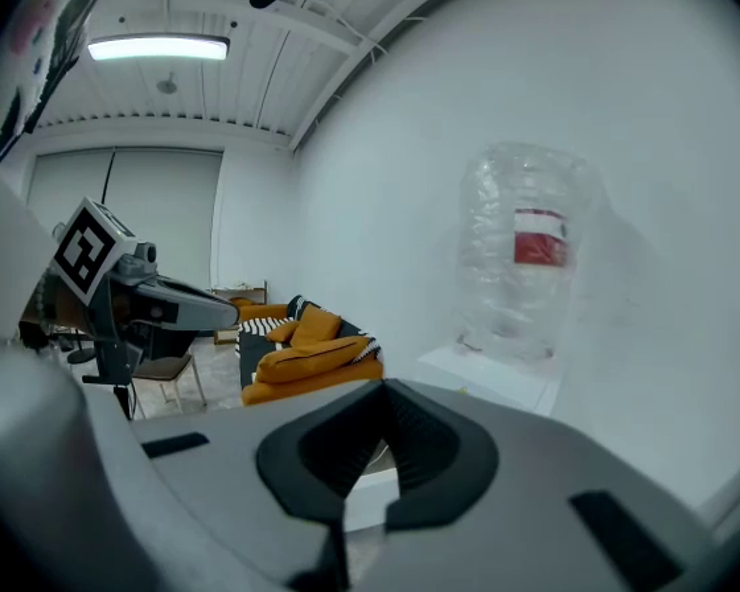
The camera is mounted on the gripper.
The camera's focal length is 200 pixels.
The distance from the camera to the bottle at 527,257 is 286 millimeters.
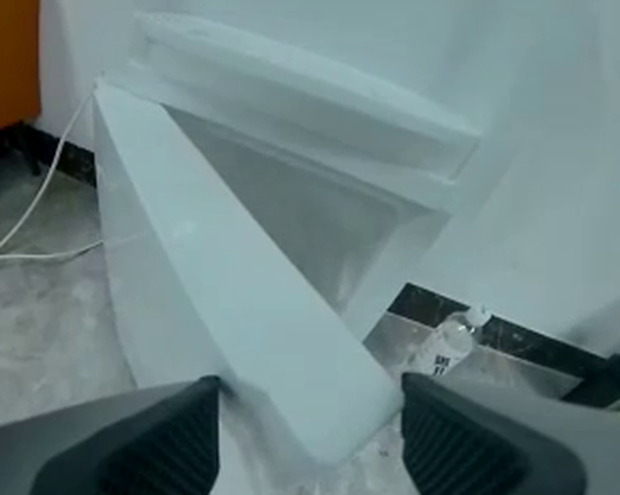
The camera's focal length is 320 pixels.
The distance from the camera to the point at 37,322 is 418 millimeters.
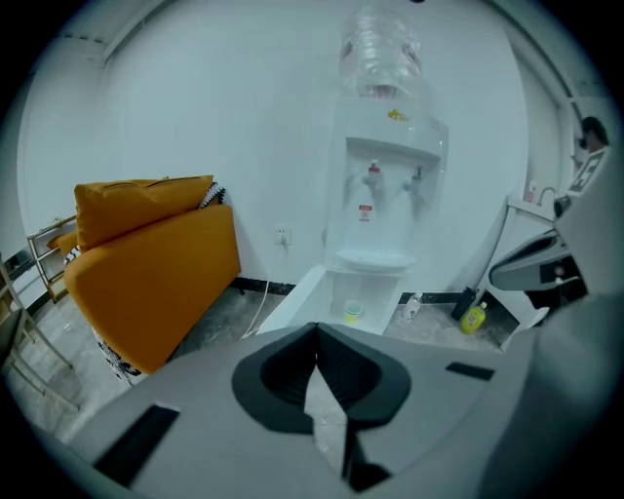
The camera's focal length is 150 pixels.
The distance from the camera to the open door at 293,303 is 301 millimeters.
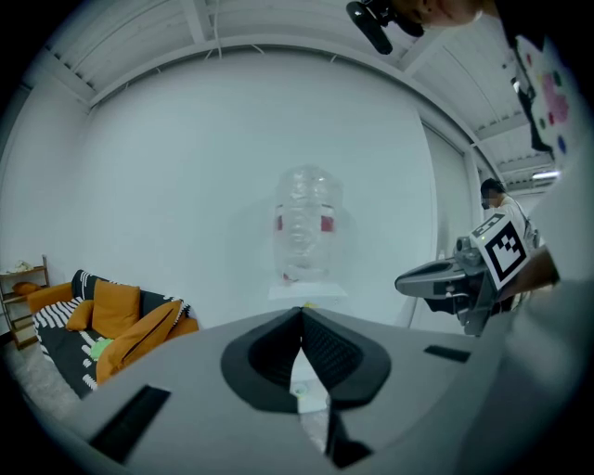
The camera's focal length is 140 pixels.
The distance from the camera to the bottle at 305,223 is 495 millimeters.
